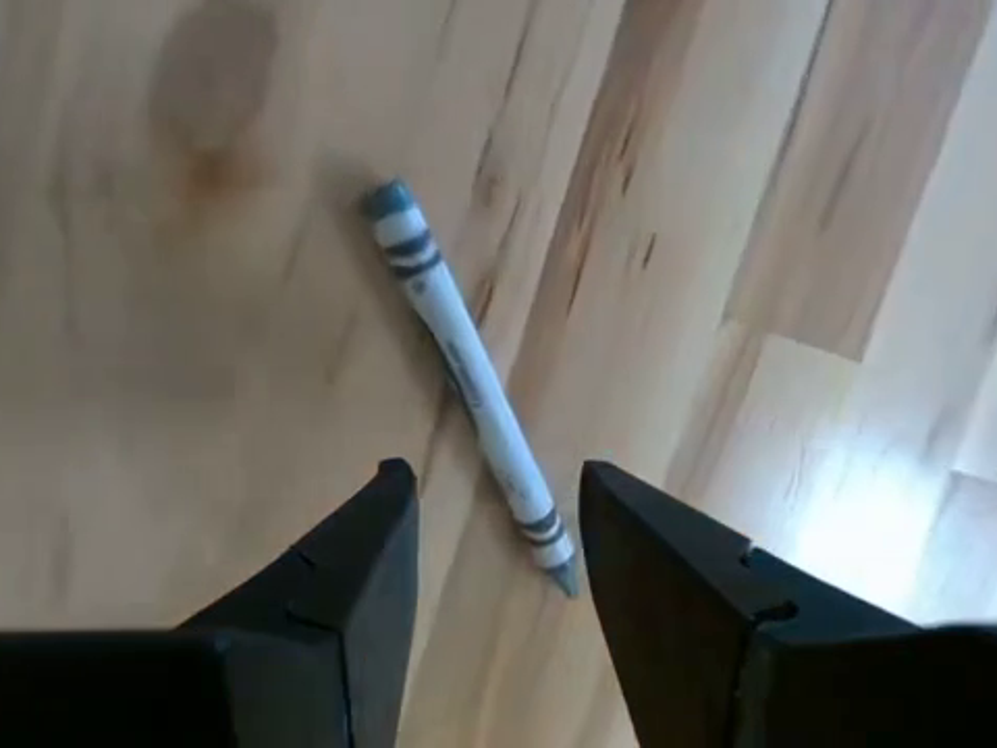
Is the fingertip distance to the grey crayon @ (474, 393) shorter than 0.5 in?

nope

